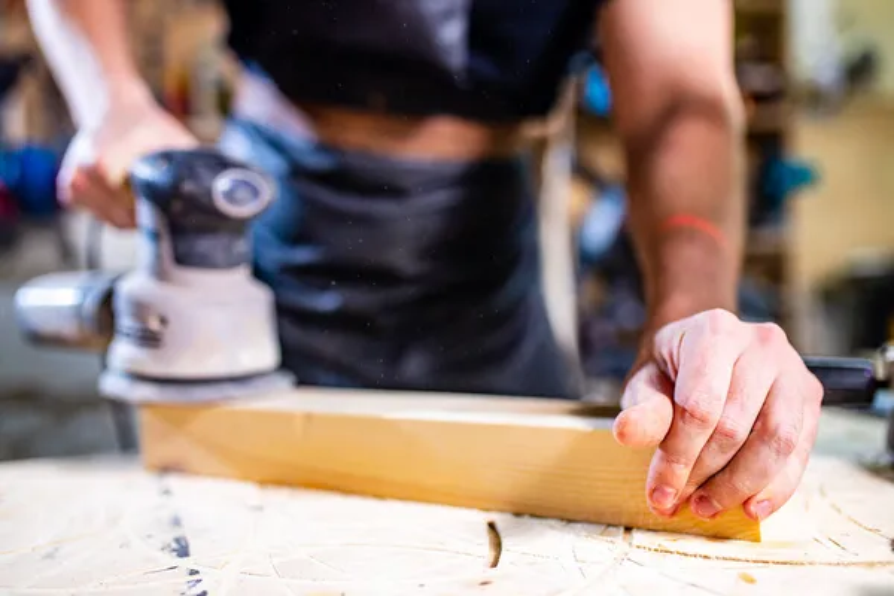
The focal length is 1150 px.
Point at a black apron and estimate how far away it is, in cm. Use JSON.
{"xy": [401, 268], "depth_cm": 107.9}
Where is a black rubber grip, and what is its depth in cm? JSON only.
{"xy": [845, 380], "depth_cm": 81.4}
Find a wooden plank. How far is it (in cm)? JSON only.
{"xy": [426, 452], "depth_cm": 80.1}
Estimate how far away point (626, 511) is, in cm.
75.9
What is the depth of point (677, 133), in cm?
95.4
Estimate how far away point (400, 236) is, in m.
1.075
